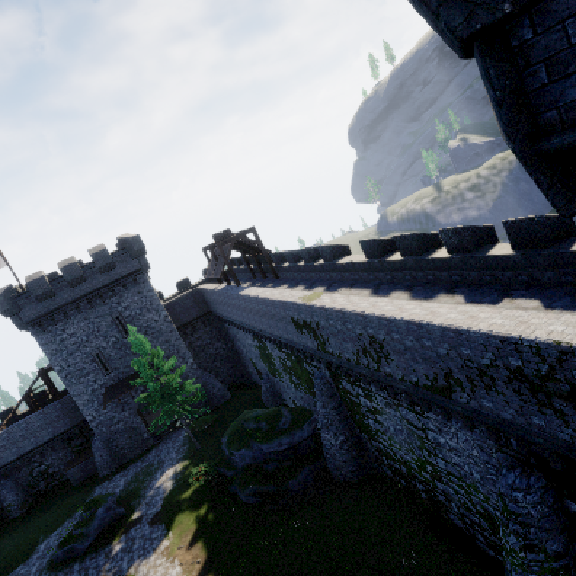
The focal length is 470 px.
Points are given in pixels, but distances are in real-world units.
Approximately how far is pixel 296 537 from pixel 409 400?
35.7 feet

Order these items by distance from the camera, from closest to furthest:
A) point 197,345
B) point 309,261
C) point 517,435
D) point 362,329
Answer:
point 517,435 < point 362,329 < point 309,261 < point 197,345

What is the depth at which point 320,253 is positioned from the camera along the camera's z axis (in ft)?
87.6

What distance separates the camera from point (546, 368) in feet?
28.2

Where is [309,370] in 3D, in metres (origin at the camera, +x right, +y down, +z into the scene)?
(1.26, 4.68, 26.18)

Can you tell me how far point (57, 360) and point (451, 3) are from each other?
42533 millimetres

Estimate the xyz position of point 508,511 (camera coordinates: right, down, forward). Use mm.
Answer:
(5796, 5875, 11714)

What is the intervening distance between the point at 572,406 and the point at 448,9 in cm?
817

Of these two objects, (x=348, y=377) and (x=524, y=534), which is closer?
(x=524, y=534)

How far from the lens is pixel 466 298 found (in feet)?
48.1

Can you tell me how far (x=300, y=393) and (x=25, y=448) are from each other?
2662 cm

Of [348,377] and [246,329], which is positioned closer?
[348,377]

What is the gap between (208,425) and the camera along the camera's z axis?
3969 cm

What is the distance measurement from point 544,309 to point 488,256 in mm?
3158

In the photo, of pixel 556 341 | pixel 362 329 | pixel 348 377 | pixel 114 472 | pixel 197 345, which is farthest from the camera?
pixel 197 345

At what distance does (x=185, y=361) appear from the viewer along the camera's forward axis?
43095 millimetres

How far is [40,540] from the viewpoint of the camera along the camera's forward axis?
3398 cm

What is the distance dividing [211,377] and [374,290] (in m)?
27.2

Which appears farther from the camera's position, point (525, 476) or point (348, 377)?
point (348, 377)

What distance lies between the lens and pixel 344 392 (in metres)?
22.4

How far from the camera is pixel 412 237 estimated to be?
1800cm

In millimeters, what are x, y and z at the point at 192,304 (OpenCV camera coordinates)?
(-9009, 1693, 45599)

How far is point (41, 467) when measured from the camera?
42742mm
